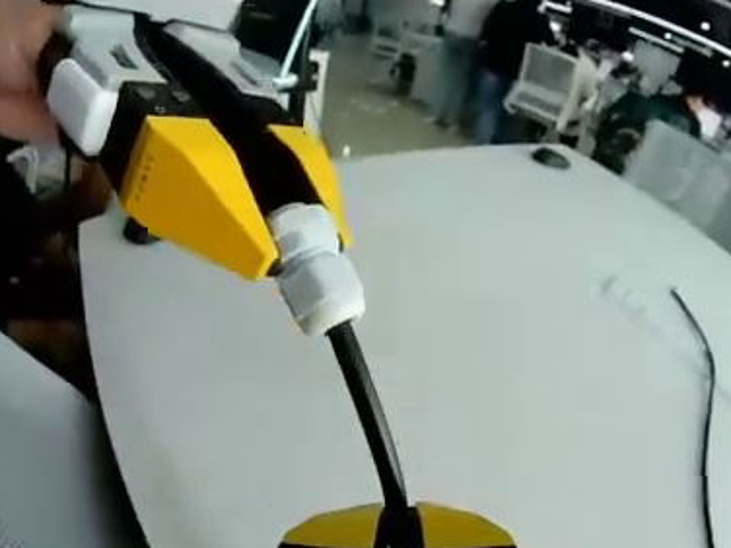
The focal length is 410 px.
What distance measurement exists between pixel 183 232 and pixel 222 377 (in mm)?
252

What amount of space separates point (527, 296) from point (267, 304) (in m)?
0.294

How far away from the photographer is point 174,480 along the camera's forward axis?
9.31 inches

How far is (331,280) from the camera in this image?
0.309 ft

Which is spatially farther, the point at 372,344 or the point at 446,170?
the point at 446,170

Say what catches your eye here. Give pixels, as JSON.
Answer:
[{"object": "cable gland", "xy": [317, 274]}, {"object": "black cable", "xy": [370, 407]}]

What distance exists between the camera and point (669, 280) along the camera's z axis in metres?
0.556

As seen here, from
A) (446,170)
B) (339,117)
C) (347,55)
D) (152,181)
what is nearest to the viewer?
(152,181)

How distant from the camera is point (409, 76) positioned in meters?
4.097

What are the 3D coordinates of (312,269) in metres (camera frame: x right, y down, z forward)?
(-0.012, -0.001, 0.095)

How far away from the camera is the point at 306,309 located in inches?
3.70

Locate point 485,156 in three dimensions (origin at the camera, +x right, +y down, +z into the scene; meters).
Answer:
(0.258, -0.260, 0.847)

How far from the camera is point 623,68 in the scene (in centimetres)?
296.1

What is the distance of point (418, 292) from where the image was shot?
435mm

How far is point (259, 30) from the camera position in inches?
24.07

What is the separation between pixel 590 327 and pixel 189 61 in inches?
18.25

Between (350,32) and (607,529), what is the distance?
536.4cm

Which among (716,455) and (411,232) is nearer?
(716,455)
